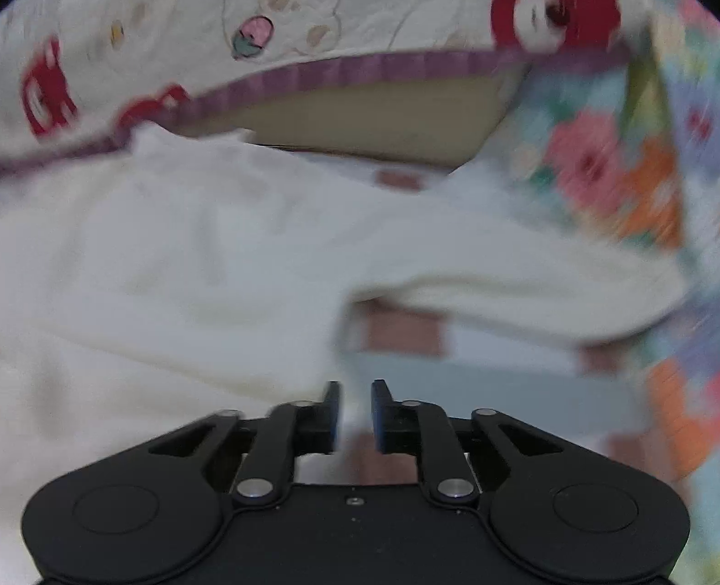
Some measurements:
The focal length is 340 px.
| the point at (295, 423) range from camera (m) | 0.084 |
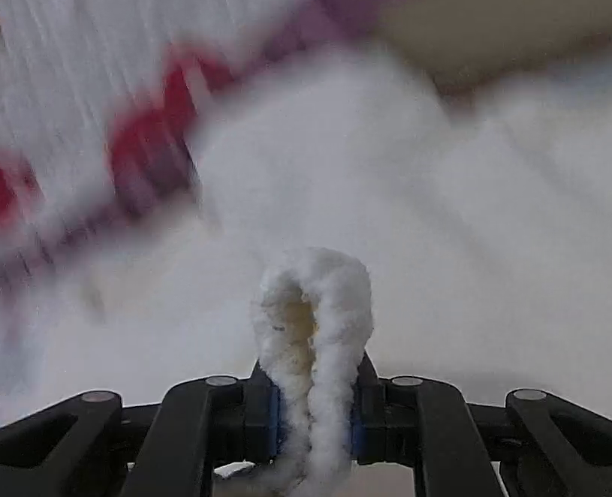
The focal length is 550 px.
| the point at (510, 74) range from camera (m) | 0.321 |
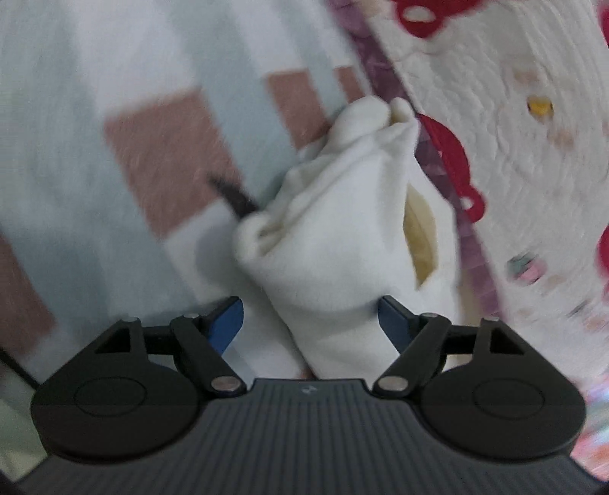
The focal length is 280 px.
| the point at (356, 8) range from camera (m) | 0.307 |
